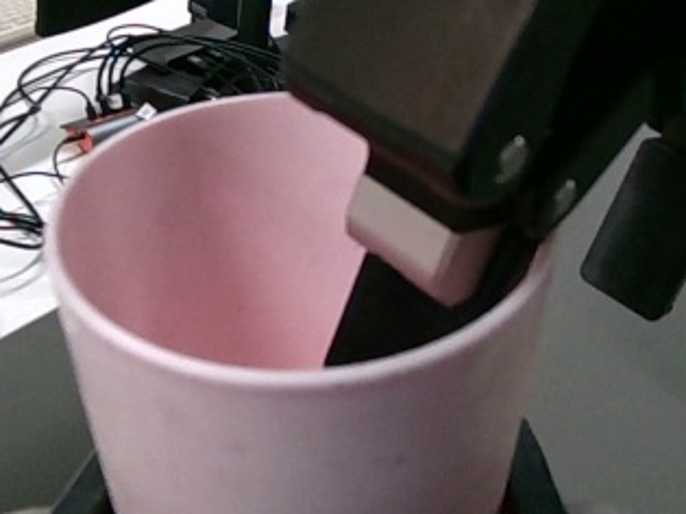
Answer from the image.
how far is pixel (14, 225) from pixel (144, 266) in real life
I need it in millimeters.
About 744 mm apart.
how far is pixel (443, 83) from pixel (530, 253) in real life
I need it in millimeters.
About 29 mm apart.
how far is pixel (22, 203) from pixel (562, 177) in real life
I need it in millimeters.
About 834 mm apart.
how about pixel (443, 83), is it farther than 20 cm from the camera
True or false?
False.
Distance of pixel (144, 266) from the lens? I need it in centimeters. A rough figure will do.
The camera is 14 cm from pixel (144, 266).
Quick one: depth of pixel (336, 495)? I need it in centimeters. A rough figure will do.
It's 10 cm away.
